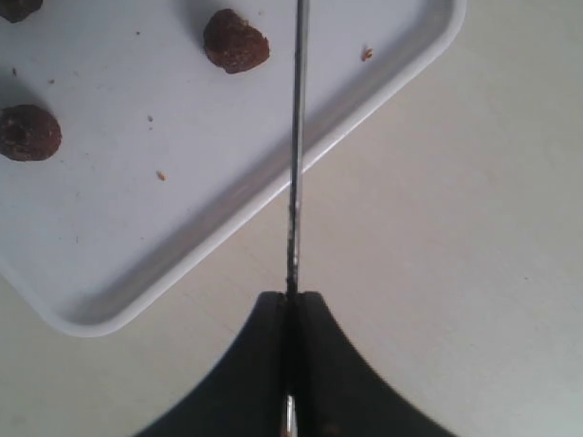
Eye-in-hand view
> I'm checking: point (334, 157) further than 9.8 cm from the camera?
Yes
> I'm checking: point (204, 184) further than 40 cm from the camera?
No
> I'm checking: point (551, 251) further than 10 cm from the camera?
Yes
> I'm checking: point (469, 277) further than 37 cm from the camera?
No
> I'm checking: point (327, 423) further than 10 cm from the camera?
No
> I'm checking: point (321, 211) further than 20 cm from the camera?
Yes
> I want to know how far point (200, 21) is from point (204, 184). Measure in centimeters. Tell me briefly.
Approximately 8.0 cm.
